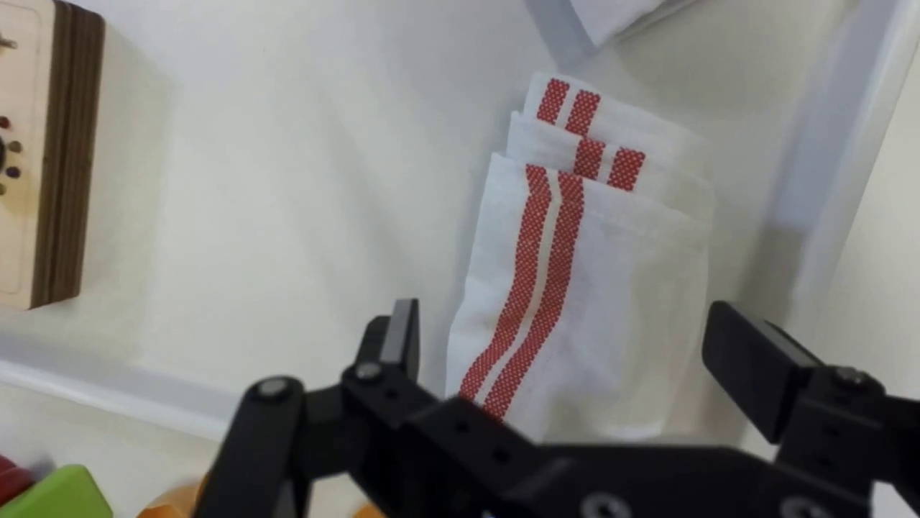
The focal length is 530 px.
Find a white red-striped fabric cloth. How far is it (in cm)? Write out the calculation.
Pixel: (570, 238)
Opposite edges: (474, 240), (705, 295)
Apparent span = √((705 - 474)² + (295 - 240)²) = 237 px
True span ≈ 9.7 cm
Distance = focal length · true span / apparent span = 530 · 9.7 / 237 = 21.7 cm
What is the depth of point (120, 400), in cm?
29.2
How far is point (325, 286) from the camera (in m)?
0.271
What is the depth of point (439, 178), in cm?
25.5
